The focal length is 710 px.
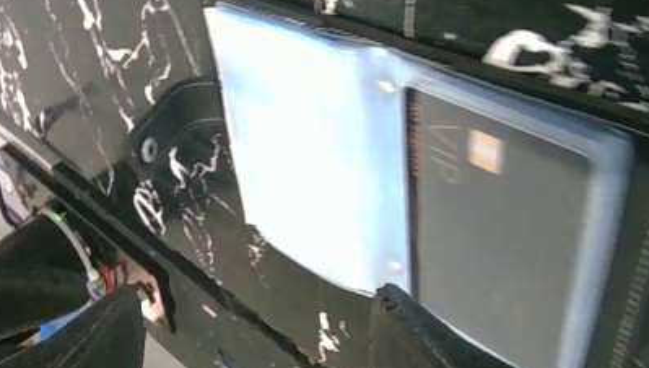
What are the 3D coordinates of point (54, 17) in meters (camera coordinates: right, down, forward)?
(-0.132, -0.081, 0.336)

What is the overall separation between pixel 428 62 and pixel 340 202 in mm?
67

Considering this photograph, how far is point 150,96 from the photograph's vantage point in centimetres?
31.4

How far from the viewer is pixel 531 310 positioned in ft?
0.66

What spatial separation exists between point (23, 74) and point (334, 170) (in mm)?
269

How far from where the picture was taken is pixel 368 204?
22.6 centimetres

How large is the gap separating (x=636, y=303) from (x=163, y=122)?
0.20 metres

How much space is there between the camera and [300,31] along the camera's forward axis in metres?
0.21

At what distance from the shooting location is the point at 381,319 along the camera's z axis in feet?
0.44

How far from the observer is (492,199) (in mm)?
188

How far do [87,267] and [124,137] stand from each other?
16.5 cm

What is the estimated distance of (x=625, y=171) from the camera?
161 mm

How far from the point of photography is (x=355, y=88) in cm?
20.1

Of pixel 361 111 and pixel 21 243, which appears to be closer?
pixel 361 111

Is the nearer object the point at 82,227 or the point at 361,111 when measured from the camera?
the point at 361,111

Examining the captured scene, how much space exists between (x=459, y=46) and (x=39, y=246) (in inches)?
14.84

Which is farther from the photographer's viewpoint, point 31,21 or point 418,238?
point 31,21

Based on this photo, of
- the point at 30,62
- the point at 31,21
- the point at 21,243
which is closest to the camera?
the point at 31,21

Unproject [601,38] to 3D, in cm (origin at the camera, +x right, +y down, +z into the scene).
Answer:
(5.8, -3.1, 15.4)

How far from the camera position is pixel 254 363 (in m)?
0.43

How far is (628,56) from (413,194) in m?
0.07

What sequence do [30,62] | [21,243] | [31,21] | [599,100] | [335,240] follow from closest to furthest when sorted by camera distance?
[599,100] < [335,240] < [31,21] < [30,62] < [21,243]

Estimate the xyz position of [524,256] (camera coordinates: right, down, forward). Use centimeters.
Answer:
(5.2, 1.9, 19.0)
